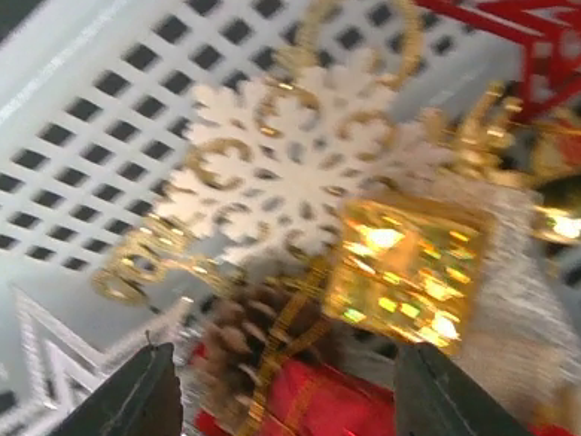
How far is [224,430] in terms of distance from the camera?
0.574ft

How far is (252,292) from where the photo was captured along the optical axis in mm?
178

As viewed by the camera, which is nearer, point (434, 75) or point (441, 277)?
point (441, 277)

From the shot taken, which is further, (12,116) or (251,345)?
(251,345)

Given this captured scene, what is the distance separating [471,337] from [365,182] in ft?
0.170

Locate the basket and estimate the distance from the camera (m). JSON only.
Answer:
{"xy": [24, 95], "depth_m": 0.140}

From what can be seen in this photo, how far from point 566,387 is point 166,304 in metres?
0.126

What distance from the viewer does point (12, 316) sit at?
7.69 inches

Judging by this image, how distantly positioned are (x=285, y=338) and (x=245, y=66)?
76 mm

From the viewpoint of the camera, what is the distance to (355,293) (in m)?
0.152

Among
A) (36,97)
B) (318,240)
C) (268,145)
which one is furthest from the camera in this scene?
(318,240)

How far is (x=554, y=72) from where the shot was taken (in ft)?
0.530

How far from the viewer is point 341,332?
0.555ft

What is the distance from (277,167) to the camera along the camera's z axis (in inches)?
6.61

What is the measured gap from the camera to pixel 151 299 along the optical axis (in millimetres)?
205

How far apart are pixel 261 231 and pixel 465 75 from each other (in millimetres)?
82

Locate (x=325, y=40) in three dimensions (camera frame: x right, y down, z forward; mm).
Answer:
(9, -48, 154)

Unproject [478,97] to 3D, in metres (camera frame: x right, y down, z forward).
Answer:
(0.060, -0.038, 0.184)
